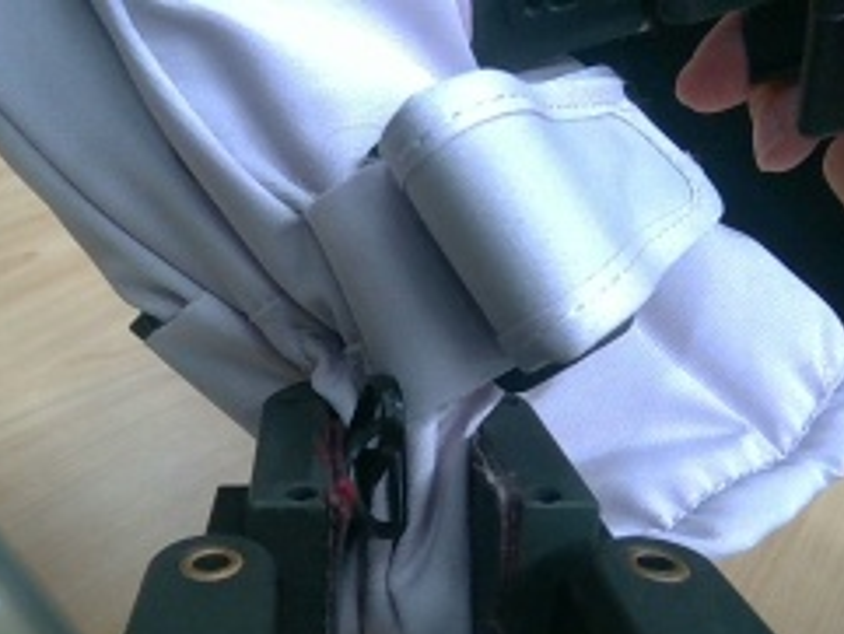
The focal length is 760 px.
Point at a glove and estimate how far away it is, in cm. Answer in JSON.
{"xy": [362, 208], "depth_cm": 8.8}
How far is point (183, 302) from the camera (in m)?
0.102
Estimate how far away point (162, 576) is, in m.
0.070
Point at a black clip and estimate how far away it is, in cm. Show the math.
Pixel: (376, 425)
Edge pixels: (374, 376), (374, 534)
Apparent size = 534 - 376 = 158 px
Physical size ≈ 1.9 cm
Depth = focal length × physical size / apparent size = 760 × 1.9 / 158 = 9.1 cm
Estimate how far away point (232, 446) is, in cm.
30.4
